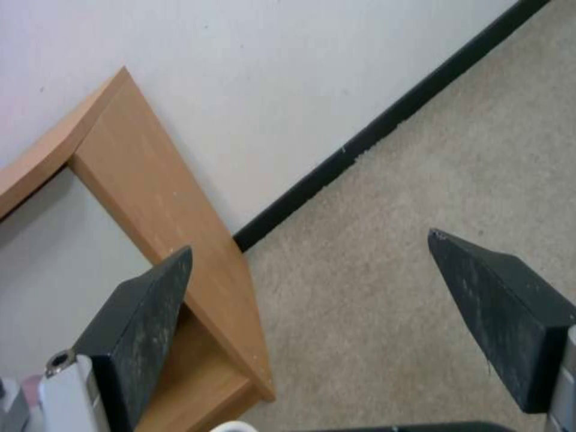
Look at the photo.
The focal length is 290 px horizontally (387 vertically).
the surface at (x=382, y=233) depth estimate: 0.659 metres
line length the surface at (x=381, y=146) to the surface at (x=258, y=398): 0.598 metres
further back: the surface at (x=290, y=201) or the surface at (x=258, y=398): The surface at (x=290, y=201)
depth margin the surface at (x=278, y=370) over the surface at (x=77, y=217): 0.255 metres
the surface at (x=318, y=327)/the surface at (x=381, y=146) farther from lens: The surface at (x=381, y=146)
